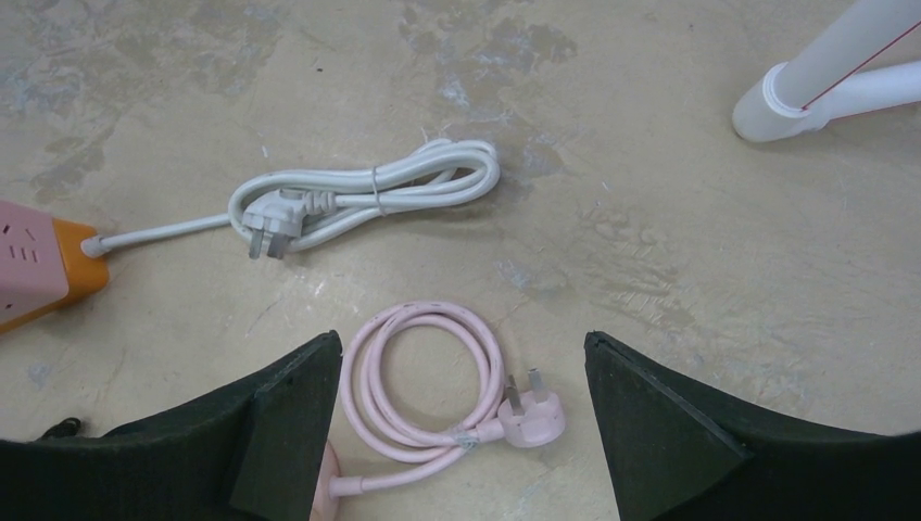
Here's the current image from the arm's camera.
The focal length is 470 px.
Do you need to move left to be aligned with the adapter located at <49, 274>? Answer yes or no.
Yes.
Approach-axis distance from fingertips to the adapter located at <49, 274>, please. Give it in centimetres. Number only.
10.7
